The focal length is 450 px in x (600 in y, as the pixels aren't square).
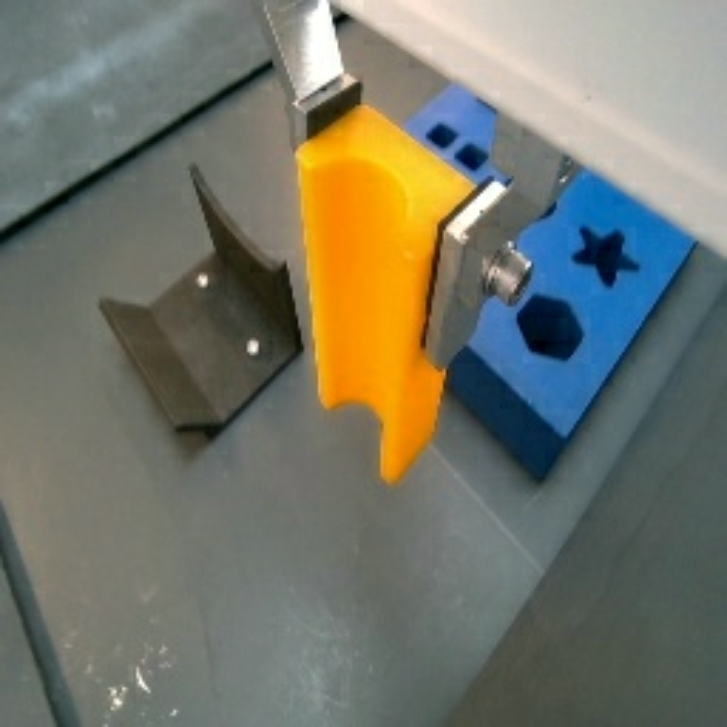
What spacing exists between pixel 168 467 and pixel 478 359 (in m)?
0.224

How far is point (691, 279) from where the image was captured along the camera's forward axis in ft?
1.202

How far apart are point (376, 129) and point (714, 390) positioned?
0.280 m

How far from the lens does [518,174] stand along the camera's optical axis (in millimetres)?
98

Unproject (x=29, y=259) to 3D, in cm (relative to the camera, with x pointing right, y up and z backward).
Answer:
(-31.2, 7.7, -42.2)

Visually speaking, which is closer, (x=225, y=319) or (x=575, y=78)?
(x=575, y=78)

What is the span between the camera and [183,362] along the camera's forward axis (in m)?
0.351

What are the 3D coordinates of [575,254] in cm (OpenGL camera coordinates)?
(15.9, 6.1, -32.0)

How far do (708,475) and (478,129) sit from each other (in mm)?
262

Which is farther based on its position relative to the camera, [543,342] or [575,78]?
[543,342]

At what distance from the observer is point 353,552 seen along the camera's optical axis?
0.286 meters

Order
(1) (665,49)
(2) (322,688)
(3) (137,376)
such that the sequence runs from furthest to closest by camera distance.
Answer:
1. (3) (137,376)
2. (2) (322,688)
3. (1) (665,49)

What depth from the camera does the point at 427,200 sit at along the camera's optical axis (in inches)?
4.73

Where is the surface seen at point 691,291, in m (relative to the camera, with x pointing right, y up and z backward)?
(0.276, 0.046, -0.361)

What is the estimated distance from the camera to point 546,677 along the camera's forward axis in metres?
0.219

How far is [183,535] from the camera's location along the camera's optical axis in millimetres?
297

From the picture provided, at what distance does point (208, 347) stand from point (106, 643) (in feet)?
0.547

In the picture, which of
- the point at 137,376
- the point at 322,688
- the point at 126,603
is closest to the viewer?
the point at 322,688

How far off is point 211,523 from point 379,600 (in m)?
0.118

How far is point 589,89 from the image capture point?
0.063 m

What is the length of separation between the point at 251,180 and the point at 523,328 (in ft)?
0.955

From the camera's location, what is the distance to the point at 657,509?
24.8 cm

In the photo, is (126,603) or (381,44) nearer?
(126,603)
